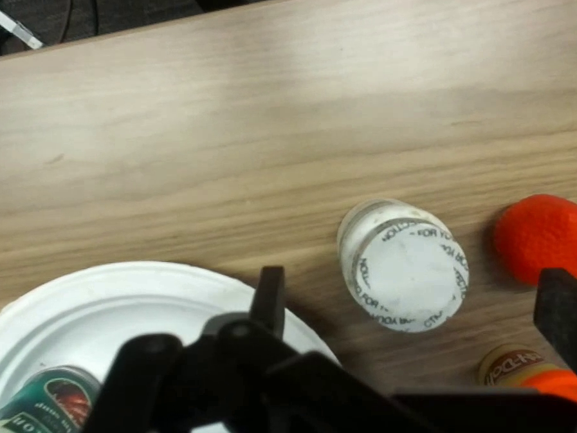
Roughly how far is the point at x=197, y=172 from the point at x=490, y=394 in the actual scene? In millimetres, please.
Close to 185 millimetres.

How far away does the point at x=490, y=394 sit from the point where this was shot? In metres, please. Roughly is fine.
It's roughly 0.09 metres from the lens.

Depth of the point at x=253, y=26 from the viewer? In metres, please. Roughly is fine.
0.24 metres from the camera.

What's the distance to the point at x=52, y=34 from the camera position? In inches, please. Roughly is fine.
I'd say 52 inches.

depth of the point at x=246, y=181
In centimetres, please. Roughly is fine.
Depth: 24 centimetres.

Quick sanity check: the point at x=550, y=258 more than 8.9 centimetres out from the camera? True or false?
true

